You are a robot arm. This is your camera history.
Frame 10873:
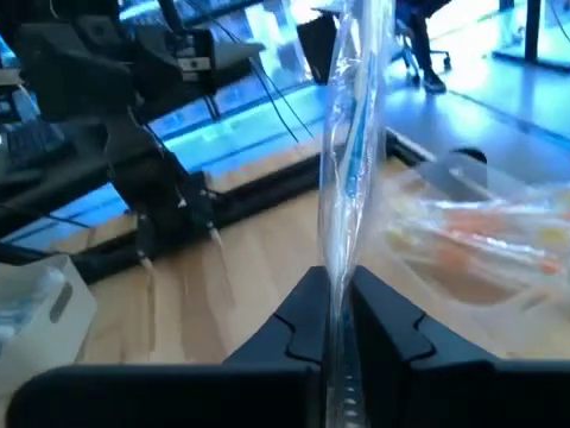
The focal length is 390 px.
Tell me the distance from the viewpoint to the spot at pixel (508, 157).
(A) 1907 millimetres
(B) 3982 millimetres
A
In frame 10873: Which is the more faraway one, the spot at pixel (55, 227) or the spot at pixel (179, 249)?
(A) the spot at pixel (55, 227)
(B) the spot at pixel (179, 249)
A
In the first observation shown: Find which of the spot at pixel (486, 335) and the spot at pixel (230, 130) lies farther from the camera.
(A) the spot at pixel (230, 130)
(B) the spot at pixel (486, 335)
A
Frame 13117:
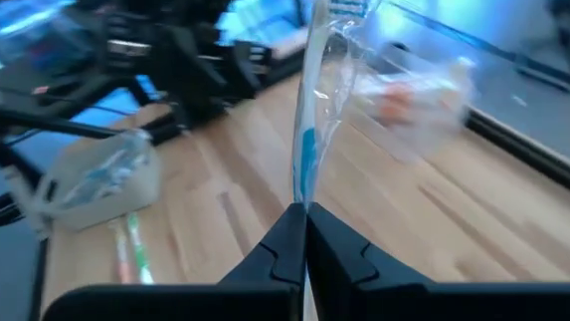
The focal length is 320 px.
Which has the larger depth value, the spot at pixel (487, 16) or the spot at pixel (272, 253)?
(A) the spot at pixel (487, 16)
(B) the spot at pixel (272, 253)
A
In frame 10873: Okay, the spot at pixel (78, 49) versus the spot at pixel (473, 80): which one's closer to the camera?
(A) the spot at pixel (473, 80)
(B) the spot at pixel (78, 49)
B
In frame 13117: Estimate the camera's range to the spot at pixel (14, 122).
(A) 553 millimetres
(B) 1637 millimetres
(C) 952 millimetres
A
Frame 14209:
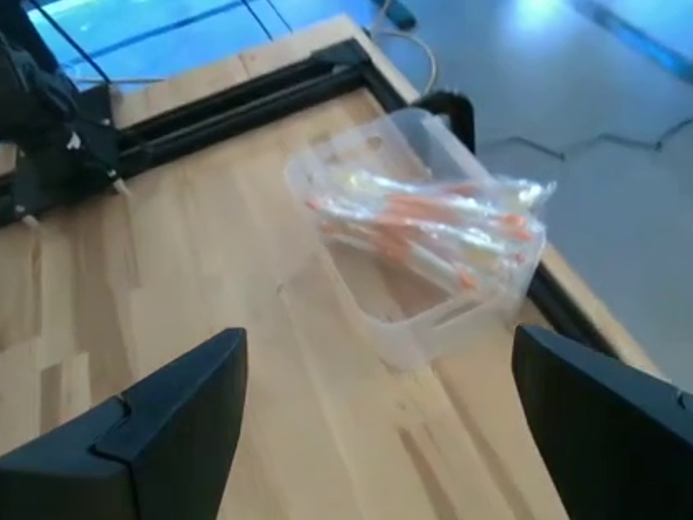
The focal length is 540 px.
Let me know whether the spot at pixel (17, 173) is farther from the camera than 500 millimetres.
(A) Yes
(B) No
A
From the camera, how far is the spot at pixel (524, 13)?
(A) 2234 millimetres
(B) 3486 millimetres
A
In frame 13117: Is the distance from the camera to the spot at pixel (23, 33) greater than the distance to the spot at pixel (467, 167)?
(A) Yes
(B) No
A
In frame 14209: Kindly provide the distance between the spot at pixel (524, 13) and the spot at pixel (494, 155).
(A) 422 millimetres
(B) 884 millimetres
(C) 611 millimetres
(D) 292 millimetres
B
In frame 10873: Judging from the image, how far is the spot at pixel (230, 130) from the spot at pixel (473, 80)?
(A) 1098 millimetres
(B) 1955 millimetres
B
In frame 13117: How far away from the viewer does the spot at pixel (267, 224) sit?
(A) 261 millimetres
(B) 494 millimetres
B
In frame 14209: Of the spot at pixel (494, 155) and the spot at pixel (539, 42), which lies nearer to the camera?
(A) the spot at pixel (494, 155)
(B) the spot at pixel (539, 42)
A
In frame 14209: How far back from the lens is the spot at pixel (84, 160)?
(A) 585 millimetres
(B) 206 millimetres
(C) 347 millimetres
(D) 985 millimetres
A
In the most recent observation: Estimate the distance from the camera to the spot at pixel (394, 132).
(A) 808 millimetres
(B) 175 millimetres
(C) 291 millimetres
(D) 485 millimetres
D
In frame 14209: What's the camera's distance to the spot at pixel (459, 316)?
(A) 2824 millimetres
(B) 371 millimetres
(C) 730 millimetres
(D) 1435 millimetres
B
